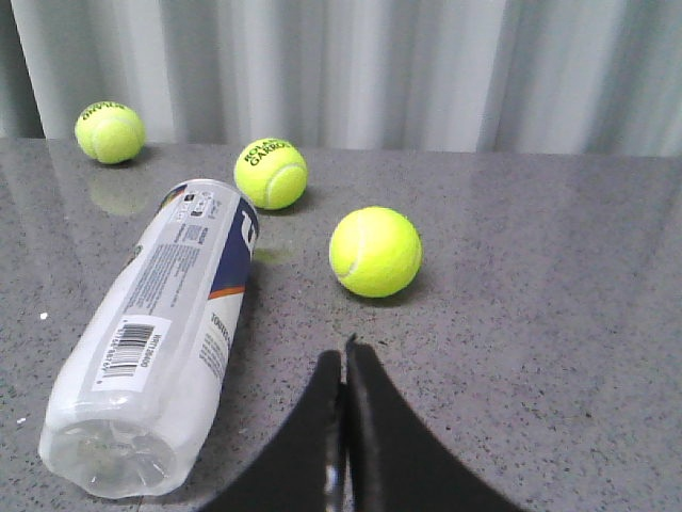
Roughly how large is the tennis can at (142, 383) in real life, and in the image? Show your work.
Actual size ≈ 20.7 cm
Opposite edges: (90, 493), (235, 191)
Size in the image = √((235 - 90)² + (493 - 191)²) = 335 px
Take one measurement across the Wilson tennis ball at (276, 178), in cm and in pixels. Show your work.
Actual size ≈ 6.6 cm
Opposite edges: (246, 146), (296, 199)
Size in the image = √((296 - 246)² + (199 - 146)²) = 73 px
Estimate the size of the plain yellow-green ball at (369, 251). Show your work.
Actual size ≈ 6.5 cm
Opposite edges: (329, 251), (421, 251)
Size in the image = 421 - 329 = 92 px
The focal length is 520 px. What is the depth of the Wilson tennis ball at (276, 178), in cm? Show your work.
Distance from the camera = focal length × actual size / size in the image = 520 × 6.6 / 73 = 47.0 cm
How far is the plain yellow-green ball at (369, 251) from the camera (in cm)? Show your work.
Distance from the camera = focal length × actual size / size in the image = 520 × 6.5 / 92 = 36.7 cm
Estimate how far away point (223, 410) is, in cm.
29.9
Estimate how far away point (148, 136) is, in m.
0.666
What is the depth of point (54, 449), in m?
0.227
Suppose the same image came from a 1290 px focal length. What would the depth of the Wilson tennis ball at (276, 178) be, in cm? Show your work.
Distance from the camera = focal length × actual size / size in the image = 1290 × 6.6 / 73 = 116.6 cm
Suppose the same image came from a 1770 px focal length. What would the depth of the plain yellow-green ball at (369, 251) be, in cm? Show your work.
Distance from the camera = focal length × actual size / size in the image = 1770 × 6.5 / 92 = 125.1 cm
